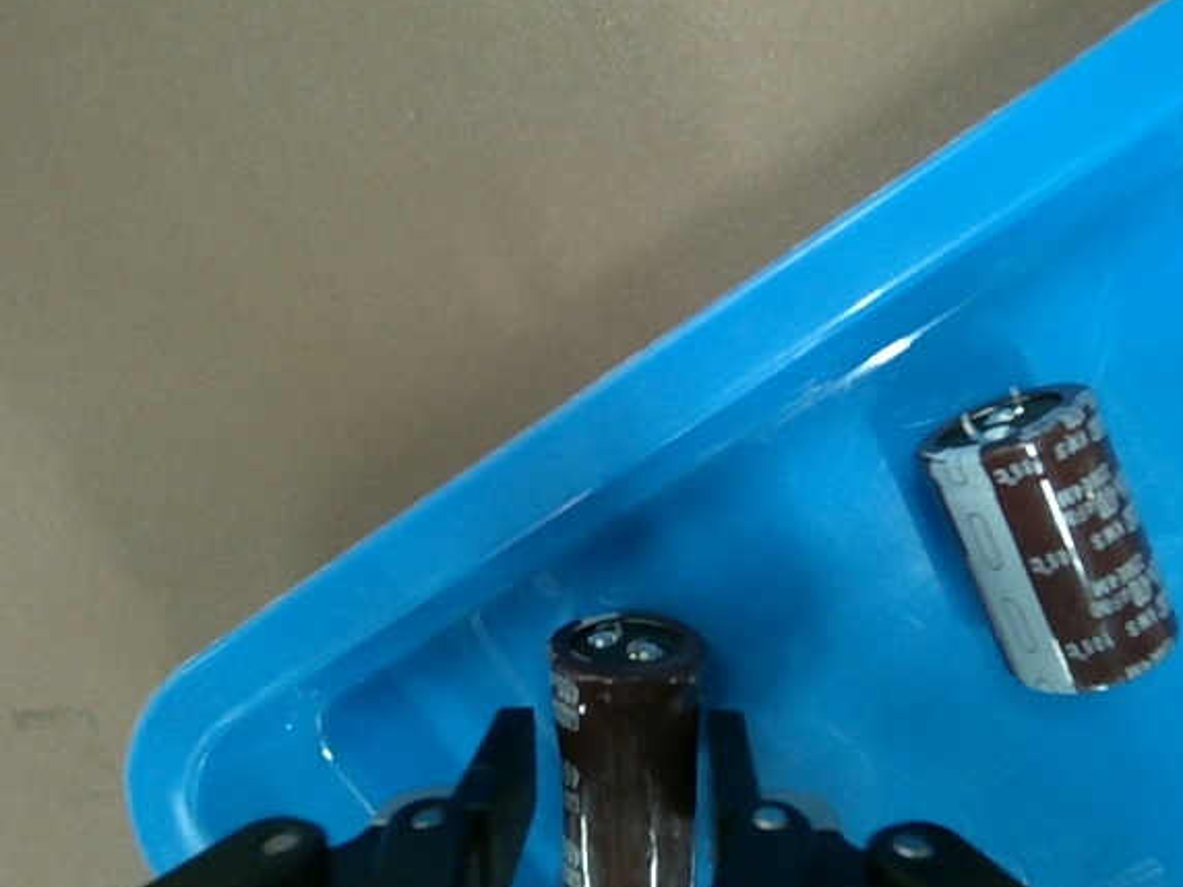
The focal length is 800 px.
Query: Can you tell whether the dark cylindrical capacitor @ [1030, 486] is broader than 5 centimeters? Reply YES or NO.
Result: NO
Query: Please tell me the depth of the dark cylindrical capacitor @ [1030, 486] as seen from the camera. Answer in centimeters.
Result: 12.5
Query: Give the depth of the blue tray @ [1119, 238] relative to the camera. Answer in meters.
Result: 0.142
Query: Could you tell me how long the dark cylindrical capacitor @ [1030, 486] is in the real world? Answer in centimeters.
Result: 5.0
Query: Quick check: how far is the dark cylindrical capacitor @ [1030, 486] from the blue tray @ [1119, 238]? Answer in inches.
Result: 2.1
